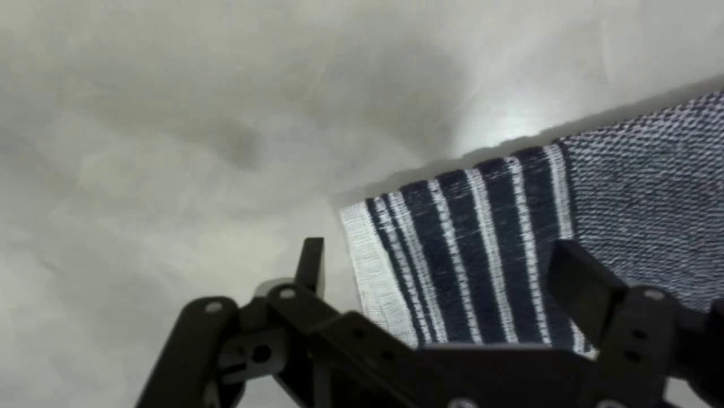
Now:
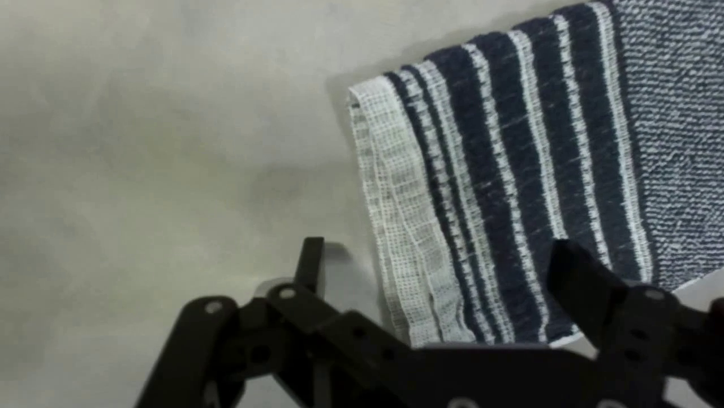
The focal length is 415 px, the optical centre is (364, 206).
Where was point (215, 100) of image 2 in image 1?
[251, 207]
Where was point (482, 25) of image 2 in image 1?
[454, 155]
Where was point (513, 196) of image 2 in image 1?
[464, 281]
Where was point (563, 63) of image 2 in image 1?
[516, 194]
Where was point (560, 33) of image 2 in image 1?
[513, 175]
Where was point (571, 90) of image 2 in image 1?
[522, 213]
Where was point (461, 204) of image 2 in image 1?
[421, 285]
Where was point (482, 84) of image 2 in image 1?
[441, 212]
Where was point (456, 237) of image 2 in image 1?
[415, 303]
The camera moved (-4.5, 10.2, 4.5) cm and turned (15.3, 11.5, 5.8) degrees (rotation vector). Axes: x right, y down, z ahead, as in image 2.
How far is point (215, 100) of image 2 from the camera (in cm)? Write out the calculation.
Same point in image 1: (251, 207)
Lens distortion: small
With the camera's turn undone = (251, 207) rotated by (-15.3, -11.5, -5.8) degrees = (154, 343)
Parallax in y = 343 - 100 = 243 px
Pixels from centre = 343 - 206 = 137 px
Depth = (focal length * move down - pixels from centre * move ahead) / parallax = (415 * 10.2 - 137 * 4.5) / 243 = (4233 - 616.5) / 243 = 3616.5 / 243 = 14.9 cm
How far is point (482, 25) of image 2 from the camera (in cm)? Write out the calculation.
Same point in image 1: (454, 155)
Lens distortion: small
With the camera's turn undone = (454, 155) rotated by (-15.3, -11.5, -5.8) degrees = (369, 262)
Parallax in y = 262 - 25 = 237 px
Pixels from centre = 262 - 206 = 56 px
Depth = (focal length * move down - pixels from centre * move ahead) / parallax = (415 * 10.2 - 56 * 4.5) / 237 = (4233 - 252) / 237 = 3981 / 237 = 16.8 cm
